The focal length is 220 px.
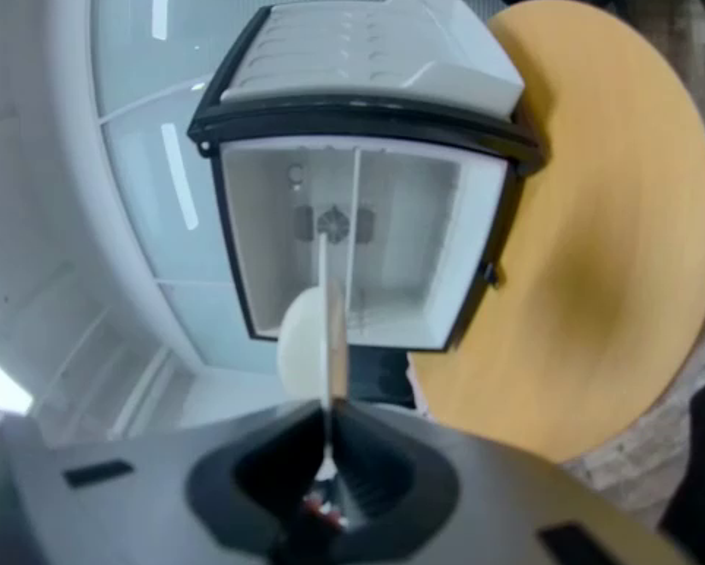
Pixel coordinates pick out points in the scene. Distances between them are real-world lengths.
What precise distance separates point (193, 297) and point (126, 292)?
2.502 ft

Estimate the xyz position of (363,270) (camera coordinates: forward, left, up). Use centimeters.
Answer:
(58.5, -2.9, 3.3)

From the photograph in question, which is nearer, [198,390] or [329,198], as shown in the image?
[329,198]

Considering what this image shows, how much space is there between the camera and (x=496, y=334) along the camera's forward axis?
0.342 m

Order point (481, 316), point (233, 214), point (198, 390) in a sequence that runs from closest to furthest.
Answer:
1. point (233, 214)
2. point (481, 316)
3. point (198, 390)

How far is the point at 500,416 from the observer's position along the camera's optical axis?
0.287m

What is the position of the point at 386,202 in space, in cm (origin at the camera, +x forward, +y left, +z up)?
(49.1, -8.0, 18.1)

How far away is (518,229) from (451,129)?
18.8 cm

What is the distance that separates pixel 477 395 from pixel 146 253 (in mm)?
1801

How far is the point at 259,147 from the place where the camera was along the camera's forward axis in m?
0.266

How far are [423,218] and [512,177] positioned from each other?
24.2 centimetres

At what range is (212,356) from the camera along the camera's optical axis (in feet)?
5.758

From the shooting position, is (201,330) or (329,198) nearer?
(329,198)

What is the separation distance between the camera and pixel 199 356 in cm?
177.1

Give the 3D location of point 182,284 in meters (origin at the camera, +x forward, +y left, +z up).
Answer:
(1.249, 1.159, -0.001)

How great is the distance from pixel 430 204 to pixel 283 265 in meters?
0.388

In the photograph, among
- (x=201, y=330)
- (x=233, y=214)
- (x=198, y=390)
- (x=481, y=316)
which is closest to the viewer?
(x=233, y=214)

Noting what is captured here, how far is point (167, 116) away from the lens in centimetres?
66.5

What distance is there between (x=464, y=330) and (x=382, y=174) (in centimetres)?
37.4

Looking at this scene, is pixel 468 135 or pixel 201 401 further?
pixel 201 401

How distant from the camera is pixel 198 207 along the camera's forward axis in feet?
3.085

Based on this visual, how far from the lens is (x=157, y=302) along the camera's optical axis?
1344 mm

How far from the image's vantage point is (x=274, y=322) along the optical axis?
1.518ft
